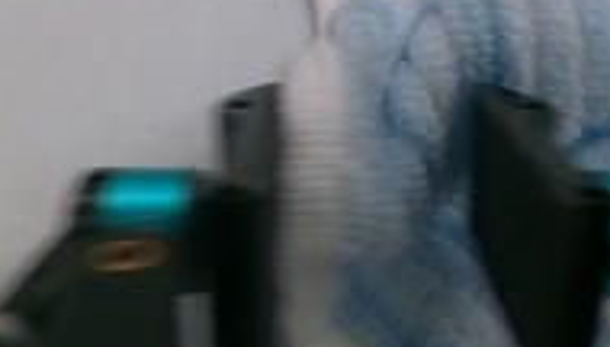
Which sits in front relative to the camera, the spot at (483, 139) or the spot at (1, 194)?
Pretty sure it's the spot at (483, 139).

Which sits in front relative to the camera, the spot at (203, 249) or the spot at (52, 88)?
Pretty sure it's the spot at (203, 249).

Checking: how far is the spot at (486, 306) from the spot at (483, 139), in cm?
roughly 2.3 cm

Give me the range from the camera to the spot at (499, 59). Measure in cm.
10.9 cm from the camera.

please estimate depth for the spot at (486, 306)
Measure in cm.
9.6 cm.

